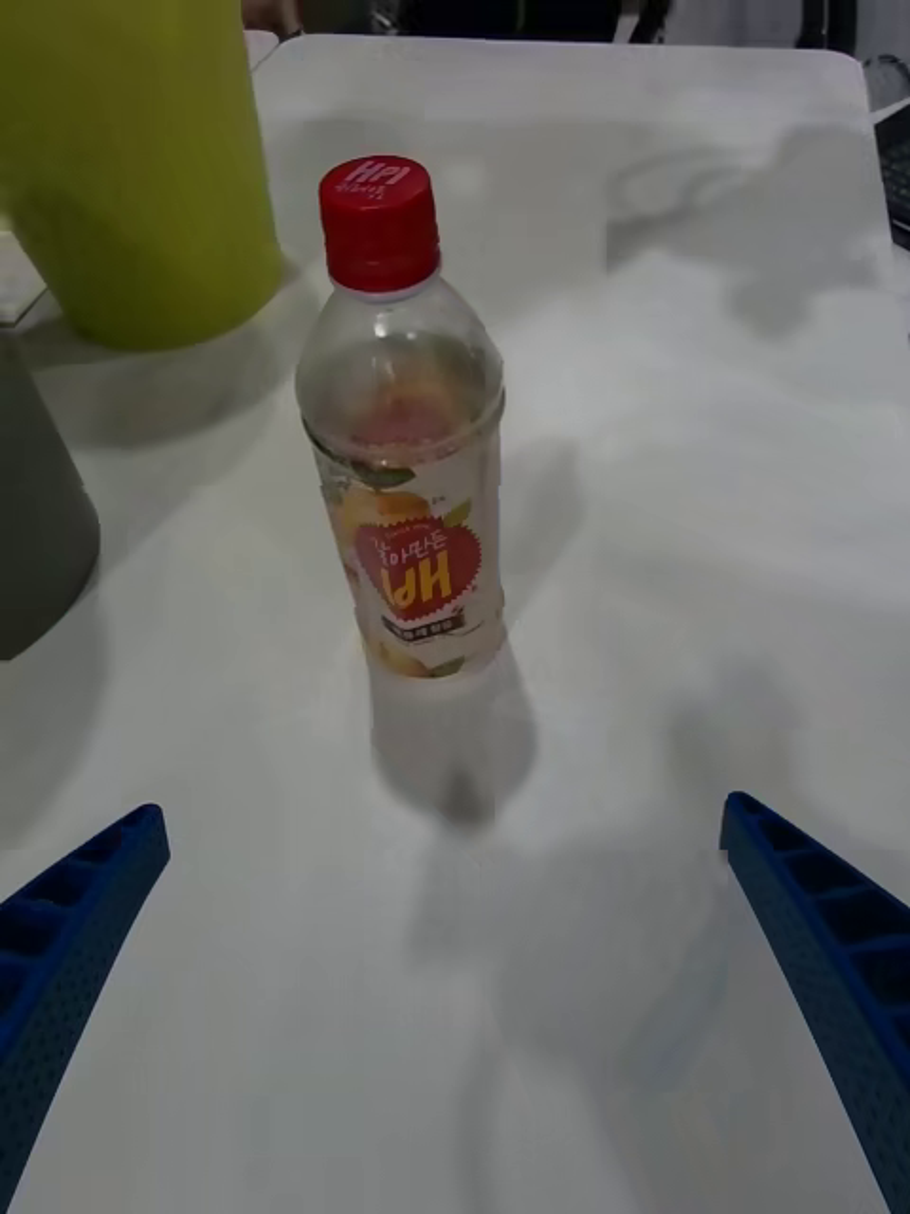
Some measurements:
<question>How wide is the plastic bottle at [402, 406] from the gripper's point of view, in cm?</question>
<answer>Just about 6.1 cm.</answer>
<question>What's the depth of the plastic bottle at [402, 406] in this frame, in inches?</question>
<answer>Estimated at 8.6 in.</answer>
